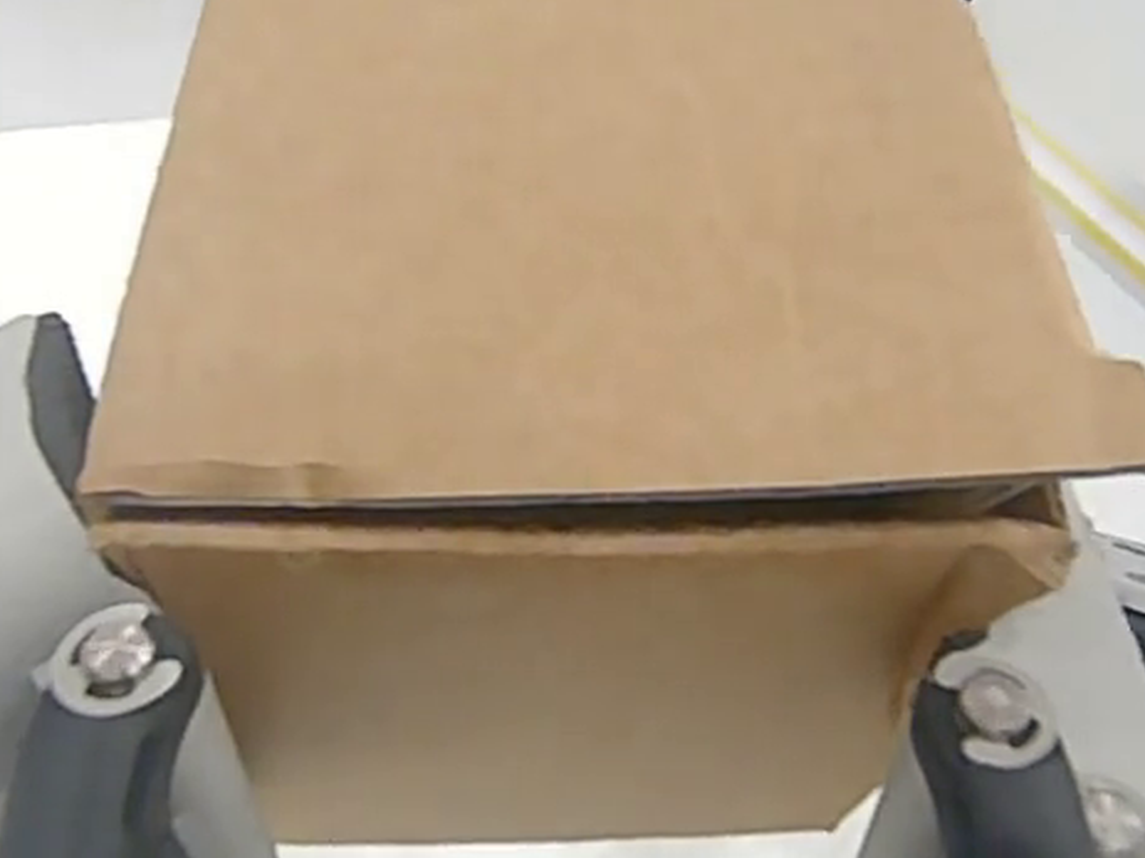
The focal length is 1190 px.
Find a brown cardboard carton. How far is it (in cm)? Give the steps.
Position in the image: (597, 362)
Opposite edges: (107, 364), (1108, 360)
Apparent size = √((1108 - 107)² + (364 - 360)²) = 1001 px
Real size ≈ 8.2 cm
Depth = focal length · real size / apparent size = 1190 · 8.2 / 1001 = 9.7 cm
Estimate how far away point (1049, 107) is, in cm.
289.7
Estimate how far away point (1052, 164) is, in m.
2.92
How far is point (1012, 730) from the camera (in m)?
0.09
